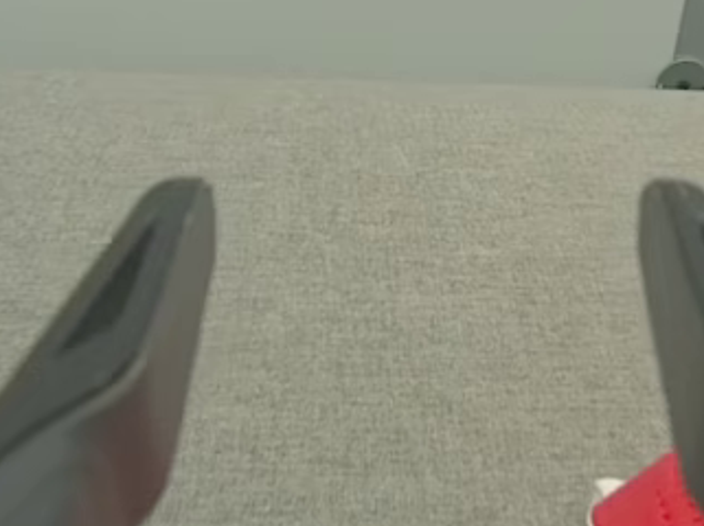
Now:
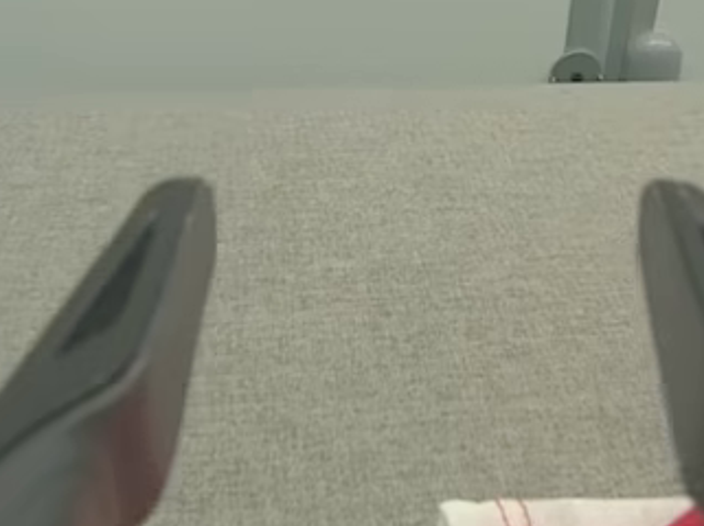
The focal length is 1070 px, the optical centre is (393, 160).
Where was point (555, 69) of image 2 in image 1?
[663, 76]
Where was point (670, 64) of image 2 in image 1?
out of view
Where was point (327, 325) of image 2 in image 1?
[476, 309]
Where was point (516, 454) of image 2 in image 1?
[664, 445]
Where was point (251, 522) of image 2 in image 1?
[412, 489]
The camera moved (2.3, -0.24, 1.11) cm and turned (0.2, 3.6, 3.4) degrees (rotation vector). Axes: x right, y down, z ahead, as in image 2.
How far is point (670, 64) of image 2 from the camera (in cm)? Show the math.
Same point in image 1: out of view, so can't triangulate
Depth ≈ 74.3 cm
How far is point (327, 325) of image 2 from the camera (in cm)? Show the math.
Same point in image 1: (476, 309)
Lens distortion: small
Without the rotation = (476, 309) rotated by (-0.2, -3.6, -3.4) degrees = (417, 309)
Parallax in x = 417 - 327 = 90 px
Pixels from centre = 417 - 393 = 24 px
Depth = (focal length × move right - pixels from centre × move ahead) / parallax = (1070 × 2.3 - 24 × 1.11) / 90 = (2461 - 26.64) / 90 = 2434.36 / 90 = 27.0 cm
